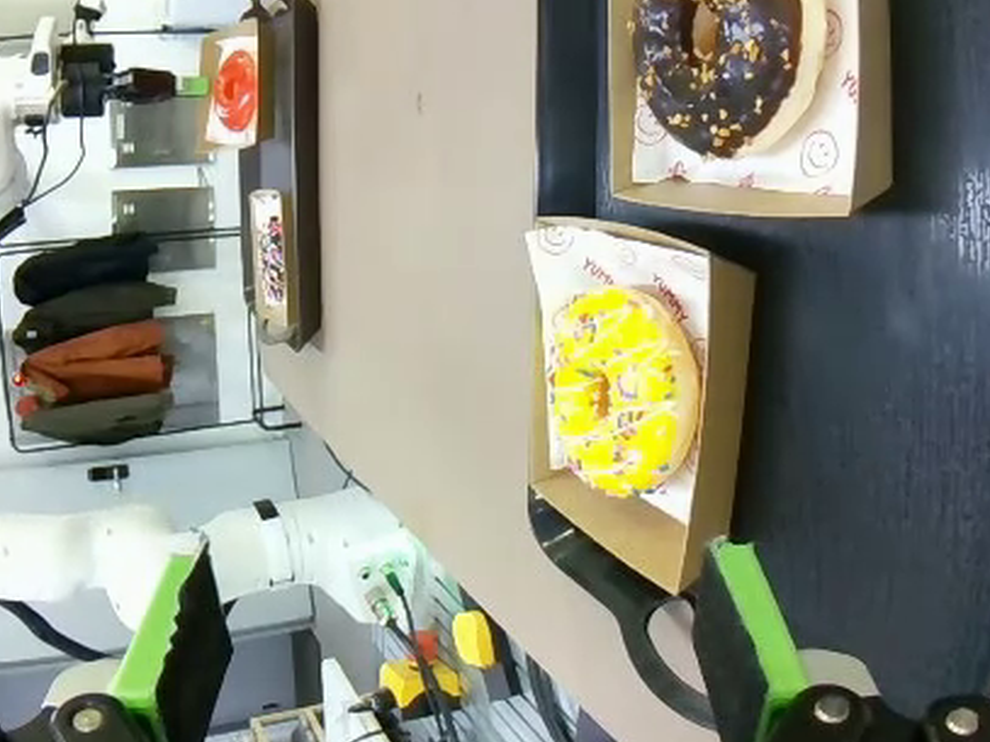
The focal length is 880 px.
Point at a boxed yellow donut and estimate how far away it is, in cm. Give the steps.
Location: (657, 509)
Opposite edges: (618, 559), (642, 229)
Size in pixels = √((642 − 618)² + (559 − 229)²) = 331 px
Actual size ≈ 15.0 cm
Depth = focal length × actual size / size in pixels = 880 × 15.0 / 331 = 39.9 cm
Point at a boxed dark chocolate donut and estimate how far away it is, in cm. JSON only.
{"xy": [747, 98], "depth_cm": 29.0}
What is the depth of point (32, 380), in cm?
383.5
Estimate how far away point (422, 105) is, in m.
0.635
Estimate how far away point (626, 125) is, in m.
0.361
